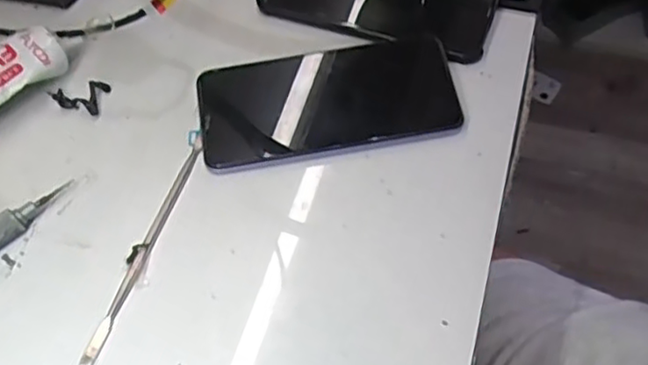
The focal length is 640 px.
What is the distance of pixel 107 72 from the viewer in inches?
17.90

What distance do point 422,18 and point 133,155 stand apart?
0.215 metres

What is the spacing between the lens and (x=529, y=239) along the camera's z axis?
122.3 centimetres

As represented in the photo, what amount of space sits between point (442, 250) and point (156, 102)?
21.6cm

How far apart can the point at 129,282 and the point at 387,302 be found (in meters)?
0.144

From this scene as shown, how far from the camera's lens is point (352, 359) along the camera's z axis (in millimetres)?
335

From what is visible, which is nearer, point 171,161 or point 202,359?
point 202,359

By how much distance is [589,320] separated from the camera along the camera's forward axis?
1.657ft

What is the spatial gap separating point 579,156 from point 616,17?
1.208 feet

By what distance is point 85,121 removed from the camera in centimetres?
42.6

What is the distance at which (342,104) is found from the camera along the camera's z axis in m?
0.409

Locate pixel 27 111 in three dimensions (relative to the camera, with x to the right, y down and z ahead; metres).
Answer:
(-0.198, -0.047, 0.434)

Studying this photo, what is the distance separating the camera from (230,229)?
38.0cm

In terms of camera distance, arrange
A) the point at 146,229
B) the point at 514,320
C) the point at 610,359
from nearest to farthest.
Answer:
the point at 146,229 < the point at 610,359 < the point at 514,320

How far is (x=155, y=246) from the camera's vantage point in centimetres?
37.2

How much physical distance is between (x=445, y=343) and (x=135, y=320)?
0.543 feet

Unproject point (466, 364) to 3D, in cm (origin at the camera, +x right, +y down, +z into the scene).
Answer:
(7.3, 9.3, 32.8)

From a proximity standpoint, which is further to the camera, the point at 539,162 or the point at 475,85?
the point at 539,162

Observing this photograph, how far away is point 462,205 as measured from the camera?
0.379 metres

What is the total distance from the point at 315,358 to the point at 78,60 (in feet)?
0.895

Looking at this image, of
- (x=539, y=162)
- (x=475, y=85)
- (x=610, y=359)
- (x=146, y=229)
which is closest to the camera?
(x=146, y=229)

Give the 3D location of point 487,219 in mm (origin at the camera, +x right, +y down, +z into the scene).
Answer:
(96, 22, 374)

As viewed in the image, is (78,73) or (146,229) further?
(78,73)
